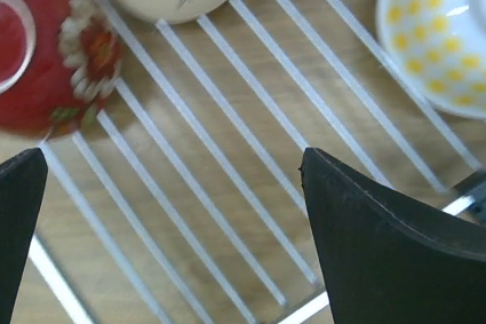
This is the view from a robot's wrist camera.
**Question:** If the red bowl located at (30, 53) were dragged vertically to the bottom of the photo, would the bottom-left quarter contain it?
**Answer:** Yes.

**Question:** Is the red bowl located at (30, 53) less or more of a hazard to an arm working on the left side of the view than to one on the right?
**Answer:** More.

